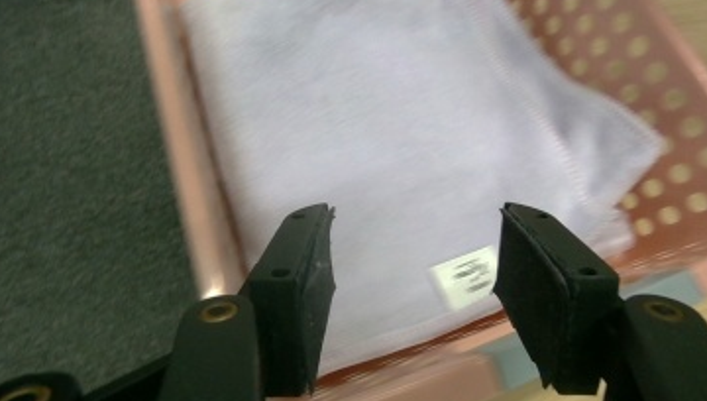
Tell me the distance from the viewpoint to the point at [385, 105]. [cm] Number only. 23.5
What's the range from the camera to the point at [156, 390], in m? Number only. 0.064
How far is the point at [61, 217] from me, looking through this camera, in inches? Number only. 32.4
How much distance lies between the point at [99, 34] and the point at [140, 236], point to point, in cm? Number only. 50.3
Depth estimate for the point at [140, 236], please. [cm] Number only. 82.9
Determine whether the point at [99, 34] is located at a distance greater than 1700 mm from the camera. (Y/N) N
